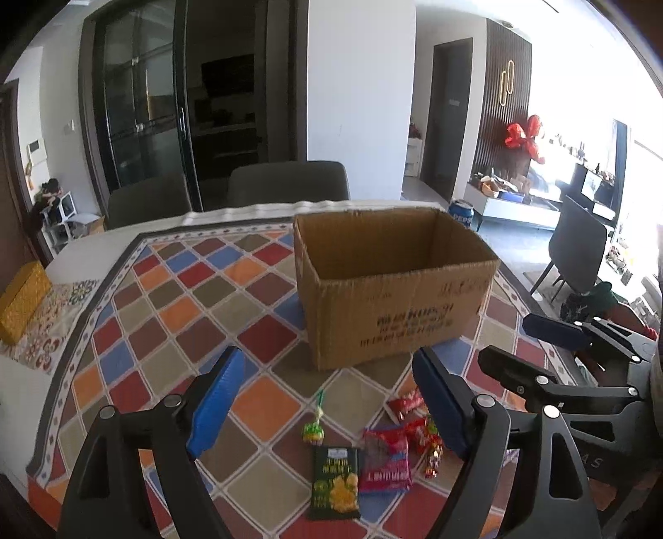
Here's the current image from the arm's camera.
**Give me the range from the camera to point x=350, y=264. I need it in cm. Roughly is fine.**
39 cm

**Could you estimate how far point x=288, y=142 is from the camera? I need it in cm. Roughly is fine.**
139 cm

**Need to know if the tabletop at pixel x=257, y=286 is further from the camera than point x=164, y=228. Reply YES or NO.**
NO

**Point x=358, y=238 and point x=277, y=392: which is further from the camera?**
point x=358, y=238

**the camera and point x=216, y=343 more than 24 cm apart? Reply YES or NO.**
YES

